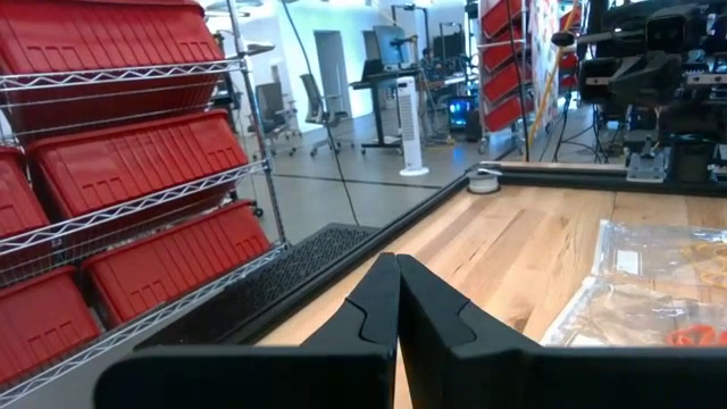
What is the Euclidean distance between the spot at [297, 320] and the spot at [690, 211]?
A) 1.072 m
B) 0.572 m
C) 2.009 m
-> B) 0.572 m
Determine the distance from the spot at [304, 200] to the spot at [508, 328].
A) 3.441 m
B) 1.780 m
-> A) 3.441 m
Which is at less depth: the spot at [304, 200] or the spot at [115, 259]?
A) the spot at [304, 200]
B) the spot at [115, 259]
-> B) the spot at [115, 259]
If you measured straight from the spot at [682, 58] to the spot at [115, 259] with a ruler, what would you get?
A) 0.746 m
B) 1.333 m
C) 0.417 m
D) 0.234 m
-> B) 1.333 m
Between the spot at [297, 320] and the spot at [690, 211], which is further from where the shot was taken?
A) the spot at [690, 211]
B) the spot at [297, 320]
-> A) the spot at [690, 211]
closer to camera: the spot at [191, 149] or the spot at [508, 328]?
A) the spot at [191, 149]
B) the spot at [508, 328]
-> B) the spot at [508, 328]
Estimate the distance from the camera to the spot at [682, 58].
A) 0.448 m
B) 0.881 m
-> A) 0.448 m
